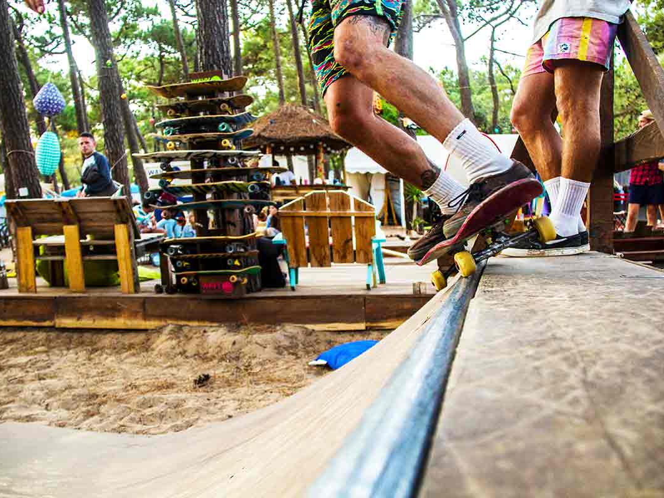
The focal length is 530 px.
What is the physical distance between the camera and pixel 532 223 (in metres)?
2.36

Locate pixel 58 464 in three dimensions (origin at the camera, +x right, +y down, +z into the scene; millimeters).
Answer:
(-996, 782, 1942)

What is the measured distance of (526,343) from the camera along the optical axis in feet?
2.33

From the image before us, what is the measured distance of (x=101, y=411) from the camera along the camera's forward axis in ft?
10.2

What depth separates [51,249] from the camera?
6002 mm

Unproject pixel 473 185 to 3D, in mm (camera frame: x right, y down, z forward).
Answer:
(547, -246, 2061)

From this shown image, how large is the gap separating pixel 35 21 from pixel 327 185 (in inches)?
771

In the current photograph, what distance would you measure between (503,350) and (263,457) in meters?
0.51

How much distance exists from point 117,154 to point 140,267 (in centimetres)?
713

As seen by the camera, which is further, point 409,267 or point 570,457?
point 409,267

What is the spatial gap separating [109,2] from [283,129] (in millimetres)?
14772

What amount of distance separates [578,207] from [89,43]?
101 ft

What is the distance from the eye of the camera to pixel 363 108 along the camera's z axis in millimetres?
2405

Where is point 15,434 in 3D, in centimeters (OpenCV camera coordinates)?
(-140, 82, 236)

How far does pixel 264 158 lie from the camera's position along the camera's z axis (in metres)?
21.2

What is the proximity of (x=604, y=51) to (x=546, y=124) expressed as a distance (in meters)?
0.56

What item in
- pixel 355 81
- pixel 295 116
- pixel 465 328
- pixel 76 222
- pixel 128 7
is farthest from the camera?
pixel 128 7

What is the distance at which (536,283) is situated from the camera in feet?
4.81

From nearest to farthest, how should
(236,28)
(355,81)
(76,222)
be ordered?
1. (355,81)
2. (76,222)
3. (236,28)

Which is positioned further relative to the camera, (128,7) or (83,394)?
(128,7)

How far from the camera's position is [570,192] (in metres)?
2.55

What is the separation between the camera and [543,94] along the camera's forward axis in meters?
2.97

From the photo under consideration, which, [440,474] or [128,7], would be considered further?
[128,7]
